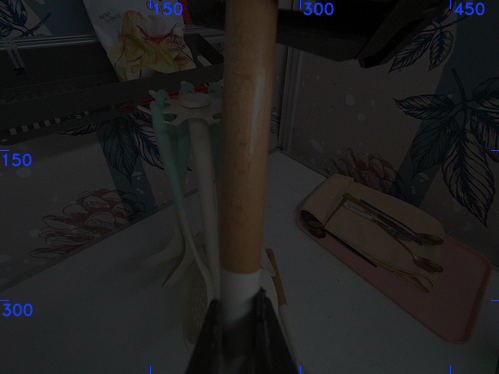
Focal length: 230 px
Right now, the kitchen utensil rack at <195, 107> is 156 mm from the gripper tips.
